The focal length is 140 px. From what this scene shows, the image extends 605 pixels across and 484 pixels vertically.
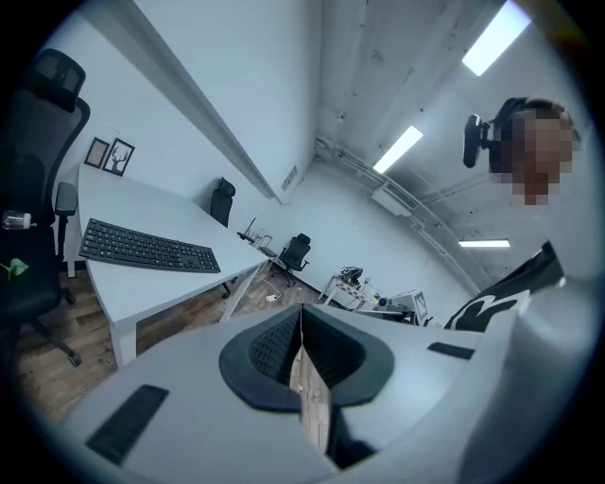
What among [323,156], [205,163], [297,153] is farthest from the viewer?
[323,156]

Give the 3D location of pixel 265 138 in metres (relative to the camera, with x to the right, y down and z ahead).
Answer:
(-0.417, -1.176, 1.435)

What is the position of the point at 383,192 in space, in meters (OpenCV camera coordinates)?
(1.835, -1.048, 2.845)

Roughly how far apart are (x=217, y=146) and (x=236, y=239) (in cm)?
94.0

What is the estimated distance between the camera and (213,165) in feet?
3.927

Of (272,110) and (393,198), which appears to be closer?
(272,110)

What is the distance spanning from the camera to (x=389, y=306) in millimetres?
253

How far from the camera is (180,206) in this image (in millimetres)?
811

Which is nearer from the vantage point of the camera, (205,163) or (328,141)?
(205,163)

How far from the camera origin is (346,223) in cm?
344.7

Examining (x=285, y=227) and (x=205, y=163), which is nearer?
(x=205, y=163)

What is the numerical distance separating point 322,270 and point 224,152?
3002 millimetres

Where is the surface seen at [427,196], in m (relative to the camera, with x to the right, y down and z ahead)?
(2.840, -0.969, 2.509)

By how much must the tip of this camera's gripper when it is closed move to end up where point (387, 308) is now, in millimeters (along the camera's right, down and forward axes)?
(172, 92, 145)

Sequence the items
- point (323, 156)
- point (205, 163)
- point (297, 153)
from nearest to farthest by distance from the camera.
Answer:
point (205, 163)
point (297, 153)
point (323, 156)

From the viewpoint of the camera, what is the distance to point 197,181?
1.131 meters

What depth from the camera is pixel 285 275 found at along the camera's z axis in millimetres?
3142

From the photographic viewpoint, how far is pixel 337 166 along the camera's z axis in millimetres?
3479

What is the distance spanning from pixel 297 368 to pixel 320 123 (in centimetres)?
373.2

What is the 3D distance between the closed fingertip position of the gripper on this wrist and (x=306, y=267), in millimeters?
3335

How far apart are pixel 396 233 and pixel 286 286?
3.102m

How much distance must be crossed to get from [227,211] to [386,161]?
8.114 feet

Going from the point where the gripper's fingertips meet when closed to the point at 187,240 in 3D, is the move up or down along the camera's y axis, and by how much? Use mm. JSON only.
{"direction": "up", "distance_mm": 48}

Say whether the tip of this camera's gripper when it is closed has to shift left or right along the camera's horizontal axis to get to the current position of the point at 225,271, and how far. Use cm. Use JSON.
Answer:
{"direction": "left", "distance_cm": 31.2}

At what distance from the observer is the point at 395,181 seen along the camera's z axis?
2811mm

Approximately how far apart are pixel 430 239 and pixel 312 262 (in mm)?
3250

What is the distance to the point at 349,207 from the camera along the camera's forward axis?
136.75 inches
